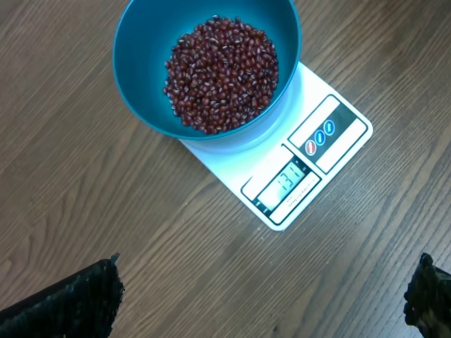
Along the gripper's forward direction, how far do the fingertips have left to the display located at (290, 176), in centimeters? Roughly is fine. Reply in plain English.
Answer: Measured along the approach axis, the fingertips are short of the display located at (290, 176) by 21 centimeters.
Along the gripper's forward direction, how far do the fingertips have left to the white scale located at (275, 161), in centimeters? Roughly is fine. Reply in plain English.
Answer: Measured along the approach axis, the fingertips are short of the white scale located at (275, 161) by 22 centimeters.
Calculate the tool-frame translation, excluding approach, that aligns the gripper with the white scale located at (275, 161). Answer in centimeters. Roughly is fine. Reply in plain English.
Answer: Aligning the claw with the white scale located at (275, 161) in the gripper's frame takes 1 centimeter right and 6 centimeters down.
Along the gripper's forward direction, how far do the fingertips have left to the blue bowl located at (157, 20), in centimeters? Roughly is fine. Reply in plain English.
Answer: Measured along the approach axis, the fingertips are short of the blue bowl located at (157, 20) by 26 centimeters.
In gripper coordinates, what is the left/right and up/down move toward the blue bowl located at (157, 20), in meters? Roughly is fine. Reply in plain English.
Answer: To center the blue bowl located at (157, 20) on the tool axis, the gripper moves 0.11 meters left and 0.07 meters up.
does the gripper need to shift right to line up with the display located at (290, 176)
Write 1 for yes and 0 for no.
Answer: 1
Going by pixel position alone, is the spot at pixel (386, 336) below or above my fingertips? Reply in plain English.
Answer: The spot at pixel (386, 336) appears below the fingertips in the image.
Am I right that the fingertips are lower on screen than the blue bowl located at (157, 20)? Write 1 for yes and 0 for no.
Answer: 1.
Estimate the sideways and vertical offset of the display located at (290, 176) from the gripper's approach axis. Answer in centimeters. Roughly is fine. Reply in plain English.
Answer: The sideways and vertical offset from the gripper's axis to the display located at (290, 176) is 2 centimeters right and 8 centimeters down.
